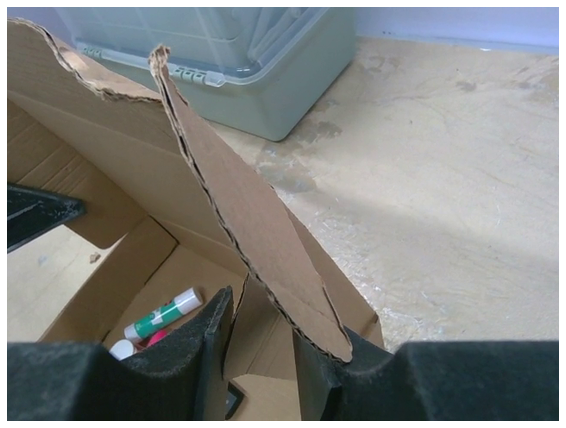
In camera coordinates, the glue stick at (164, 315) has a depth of 14.0 in.
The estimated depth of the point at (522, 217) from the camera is 13.0 in.
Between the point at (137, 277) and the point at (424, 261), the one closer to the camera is the point at (424, 261).
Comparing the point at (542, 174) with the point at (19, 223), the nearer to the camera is the point at (19, 223).
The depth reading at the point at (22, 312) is 17.6 in.
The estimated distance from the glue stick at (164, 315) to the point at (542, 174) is 14.7 in.
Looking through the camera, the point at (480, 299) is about 11.9 in away.
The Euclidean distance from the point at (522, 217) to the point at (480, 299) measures 3.4 in.
